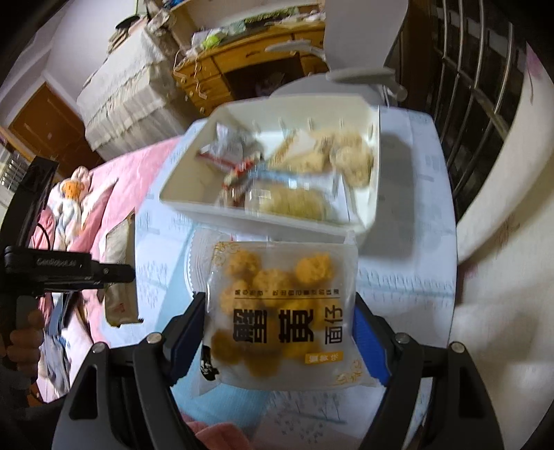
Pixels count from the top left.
The estimated depth of the white bin at (x=360, y=214) from the camera is 27.7 cm.
The camera is separated from the worktop at (x=415, y=277) by 22.3 cm.
The range from the camera to the spot at pixel (x=191, y=66) is 89.7 cm.
Given the spot at pixel (x=429, y=190) and the spot at pixel (x=160, y=255), the farther one from the lens is the spot at pixel (x=160, y=255).
The spot at pixel (x=181, y=132) is at a depth of 134.2 cm.
The camera is separated from the spot at pixel (x=111, y=294) by 14.9 cm.
Taking depth into account, the worktop at (x=415, y=277) and the spot at pixel (x=181, y=132) are 166.6 cm apart.
